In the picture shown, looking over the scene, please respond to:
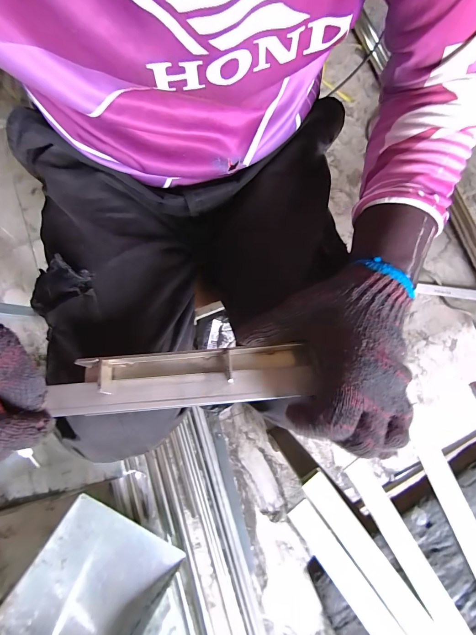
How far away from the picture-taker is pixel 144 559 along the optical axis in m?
0.577

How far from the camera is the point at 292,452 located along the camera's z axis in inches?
21.92

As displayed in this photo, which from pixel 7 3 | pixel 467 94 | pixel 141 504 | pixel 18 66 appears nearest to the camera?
pixel 7 3

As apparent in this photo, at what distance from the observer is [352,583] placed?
29.7cm

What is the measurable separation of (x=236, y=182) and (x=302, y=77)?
107 mm

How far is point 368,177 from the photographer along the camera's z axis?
28.7 cm

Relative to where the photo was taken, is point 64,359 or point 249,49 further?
point 64,359

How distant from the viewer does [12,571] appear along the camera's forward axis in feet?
2.051

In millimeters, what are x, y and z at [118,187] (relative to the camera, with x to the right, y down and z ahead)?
(-130, -141, 318)

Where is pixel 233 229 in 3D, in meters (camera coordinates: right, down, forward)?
(-0.005, -0.108, 0.356)

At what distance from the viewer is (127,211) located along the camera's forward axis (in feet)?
1.048

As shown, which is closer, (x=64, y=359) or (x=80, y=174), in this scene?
(x=64, y=359)

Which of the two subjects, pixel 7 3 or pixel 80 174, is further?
pixel 80 174

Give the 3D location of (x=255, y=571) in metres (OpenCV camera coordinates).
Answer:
(0.038, 0.558, 0.639)

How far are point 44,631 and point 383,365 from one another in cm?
83.1

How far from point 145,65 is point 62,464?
0.754 m

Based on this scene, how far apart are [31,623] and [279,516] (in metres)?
0.520

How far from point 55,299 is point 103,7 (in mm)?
220

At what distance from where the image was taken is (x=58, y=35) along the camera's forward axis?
184mm

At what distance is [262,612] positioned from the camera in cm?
62.2

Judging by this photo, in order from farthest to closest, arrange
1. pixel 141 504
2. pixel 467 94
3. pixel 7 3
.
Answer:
pixel 141 504 > pixel 467 94 > pixel 7 3

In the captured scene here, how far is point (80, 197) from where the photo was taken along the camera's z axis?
0.300 metres

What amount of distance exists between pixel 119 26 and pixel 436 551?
1.735 ft
